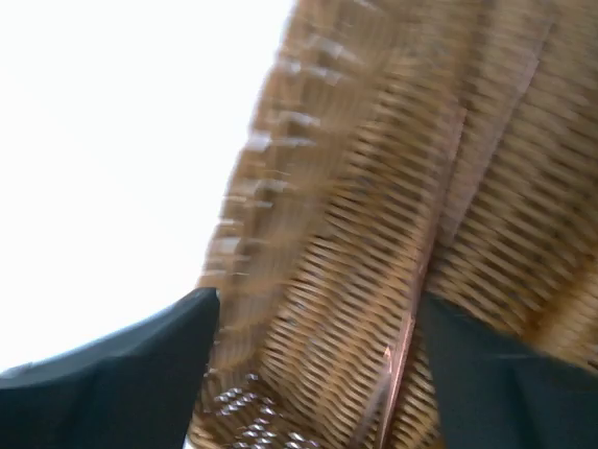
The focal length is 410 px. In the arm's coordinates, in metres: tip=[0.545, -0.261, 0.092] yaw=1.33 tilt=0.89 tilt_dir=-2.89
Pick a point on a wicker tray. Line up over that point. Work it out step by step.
Wicker tray: at (556, 83)
Spot straight below the gripper: (382, 275)
Error right in the picture ≈ 0.071 m
Error up in the picture ≈ 0.081 m
Picture right, in the arm's axes = (cos(yaw), sin(yaw)) = (cos(1.33), sin(1.33)) = (0.238, 0.971)
Picture up, in the arm's axes = (-sin(yaw), cos(yaw)) = (-0.971, 0.238)
Move = error right × picture right + error up × picture up = 0.071 × (0.238, 0.971) + 0.081 × (-0.971, 0.238) = (-0.062, 0.088) m
Goal = tip + move = (0.545, -0.261) + (-0.062, 0.088) = (0.483, -0.173) m
Distance to move = √((-0.062)² + 0.088²) = 0.108 m
Lined up before moving (within 0.02 m)? 0.108 ≥ 0.02, so no
